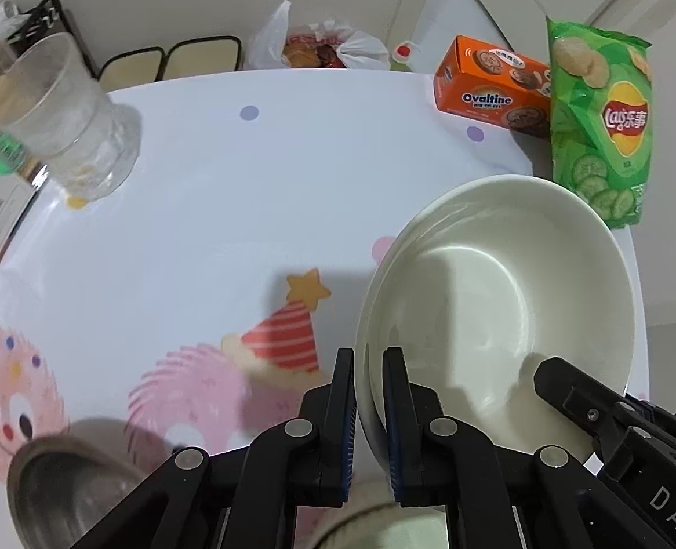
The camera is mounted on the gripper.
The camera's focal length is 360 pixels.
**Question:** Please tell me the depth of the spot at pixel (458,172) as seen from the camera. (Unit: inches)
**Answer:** 10.6 in

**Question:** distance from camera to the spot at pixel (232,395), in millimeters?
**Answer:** 223 mm

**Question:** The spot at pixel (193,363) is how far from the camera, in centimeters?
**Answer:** 22.4 cm

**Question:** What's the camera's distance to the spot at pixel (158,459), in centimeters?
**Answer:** 20.8 cm

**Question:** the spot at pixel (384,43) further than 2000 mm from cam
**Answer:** no

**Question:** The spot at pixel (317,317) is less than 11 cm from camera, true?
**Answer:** no

